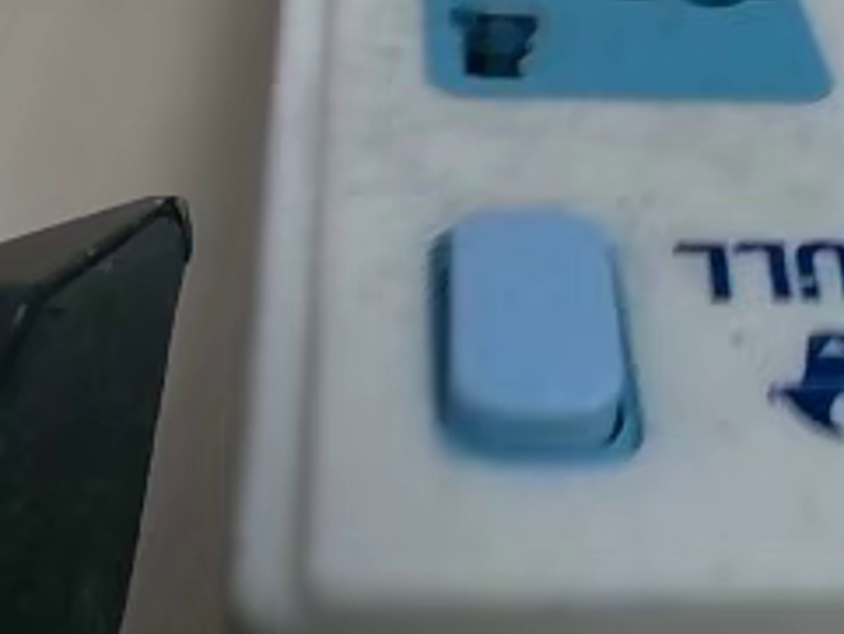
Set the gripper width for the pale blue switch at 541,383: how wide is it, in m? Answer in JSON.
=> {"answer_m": 0.01}
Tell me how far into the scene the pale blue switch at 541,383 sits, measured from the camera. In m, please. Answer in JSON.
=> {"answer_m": 0.08}
